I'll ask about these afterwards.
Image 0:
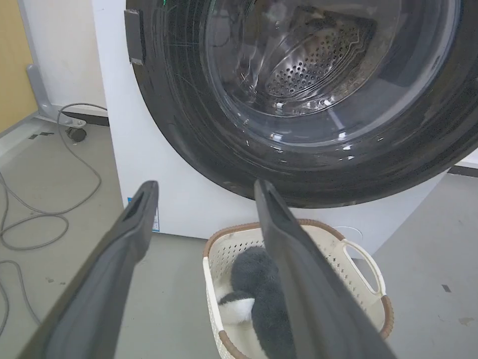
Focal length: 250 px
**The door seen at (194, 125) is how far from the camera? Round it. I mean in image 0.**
37 centimetres

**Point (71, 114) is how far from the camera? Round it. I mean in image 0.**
94 centimetres

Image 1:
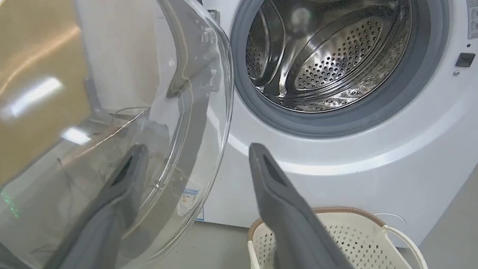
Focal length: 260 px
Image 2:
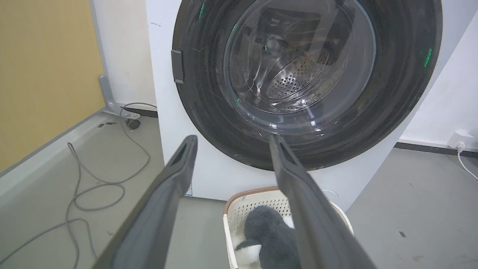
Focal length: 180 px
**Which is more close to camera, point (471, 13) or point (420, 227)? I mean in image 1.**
point (471, 13)

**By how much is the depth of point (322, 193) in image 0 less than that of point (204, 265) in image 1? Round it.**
17 centimetres

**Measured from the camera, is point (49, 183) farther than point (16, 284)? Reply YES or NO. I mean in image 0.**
YES

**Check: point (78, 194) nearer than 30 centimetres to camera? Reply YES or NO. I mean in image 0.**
NO

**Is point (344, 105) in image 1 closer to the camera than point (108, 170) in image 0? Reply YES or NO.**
YES

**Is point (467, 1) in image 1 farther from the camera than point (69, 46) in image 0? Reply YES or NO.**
NO

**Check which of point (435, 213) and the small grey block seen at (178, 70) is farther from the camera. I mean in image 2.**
point (435, 213)

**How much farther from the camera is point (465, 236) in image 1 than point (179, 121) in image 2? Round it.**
28 centimetres

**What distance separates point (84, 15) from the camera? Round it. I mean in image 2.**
75 centimetres

